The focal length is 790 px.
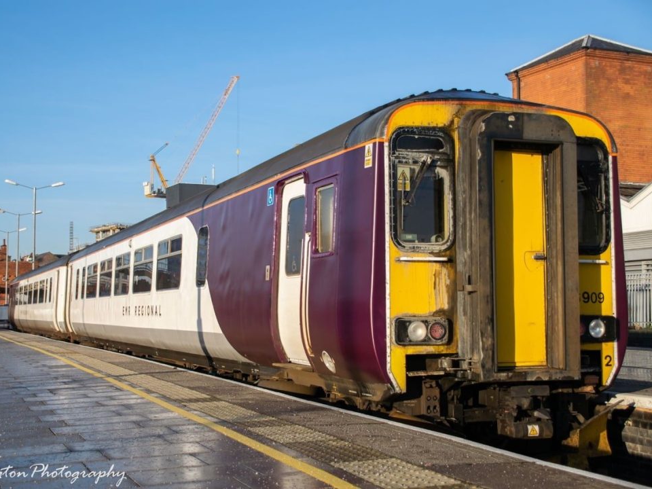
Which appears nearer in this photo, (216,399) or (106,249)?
(216,399)

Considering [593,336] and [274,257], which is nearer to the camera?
[593,336]

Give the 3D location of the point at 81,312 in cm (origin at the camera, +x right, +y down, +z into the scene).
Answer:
(-745, 206, 2387)

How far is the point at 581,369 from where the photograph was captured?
7188 mm

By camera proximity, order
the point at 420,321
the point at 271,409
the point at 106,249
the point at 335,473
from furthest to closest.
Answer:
the point at 106,249 → the point at 271,409 → the point at 420,321 → the point at 335,473

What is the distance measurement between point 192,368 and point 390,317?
31.2ft

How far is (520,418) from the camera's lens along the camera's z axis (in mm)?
7153

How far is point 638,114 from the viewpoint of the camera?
1523 inches

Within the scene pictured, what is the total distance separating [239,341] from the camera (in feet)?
35.9

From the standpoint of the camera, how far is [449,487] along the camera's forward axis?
5.18 metres

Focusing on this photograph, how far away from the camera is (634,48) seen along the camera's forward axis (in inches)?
1538

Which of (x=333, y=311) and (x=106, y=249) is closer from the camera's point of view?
(x=333, y=311)

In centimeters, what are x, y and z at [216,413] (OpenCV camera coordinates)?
(-113, 175, 811)

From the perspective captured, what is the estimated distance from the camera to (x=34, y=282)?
36.0 m

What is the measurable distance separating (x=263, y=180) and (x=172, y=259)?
475 centimetres

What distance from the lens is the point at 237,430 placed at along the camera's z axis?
7.16 metres

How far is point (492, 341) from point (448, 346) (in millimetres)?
418

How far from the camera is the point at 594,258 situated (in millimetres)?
7816

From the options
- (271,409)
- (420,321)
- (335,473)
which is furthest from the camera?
(271,409)

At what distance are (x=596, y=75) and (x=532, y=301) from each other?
3313 cm

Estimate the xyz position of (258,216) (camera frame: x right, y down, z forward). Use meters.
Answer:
(-0.89, -0.36, 10.37)

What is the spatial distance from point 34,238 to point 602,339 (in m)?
50.5

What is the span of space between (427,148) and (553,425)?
2932 millimetres
